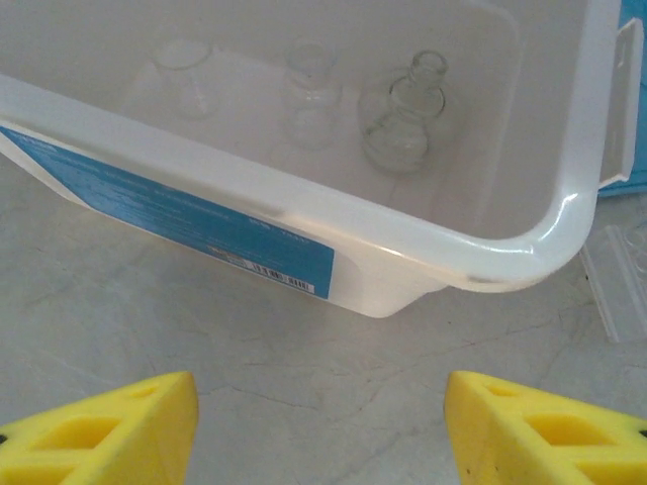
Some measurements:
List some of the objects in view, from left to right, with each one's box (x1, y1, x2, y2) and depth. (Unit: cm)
1. white plastic bin: [0, 0, 623, 317], 12.7 cm
2. clear glass cup: [153, 18, 218, 119], 36.6 cm
3. clear glass bottle: [281, 39, 342, 150], 31.1 cm
4. clear glass bottle: [358, 51, 452, 173], 27.8 cm

